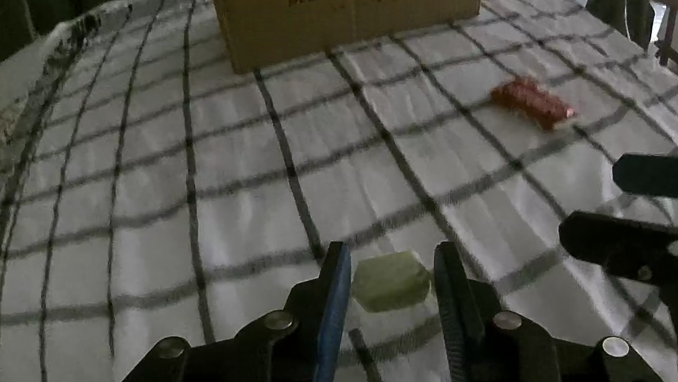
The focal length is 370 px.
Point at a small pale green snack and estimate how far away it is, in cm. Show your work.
Pixel: (394, 280)
Opposite edges: (384, 255), (395, 309)
Size in the image = √((395 - 384)² + (309 - 255)²) = 55 px
Real size ≈ 1.9 cm
Depth = focal length × real size / size in the image = 370 × 1.9 / 55 = 12.8 cm
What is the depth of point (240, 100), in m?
0.242
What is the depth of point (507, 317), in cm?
7.8
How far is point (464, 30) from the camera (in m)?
0.307
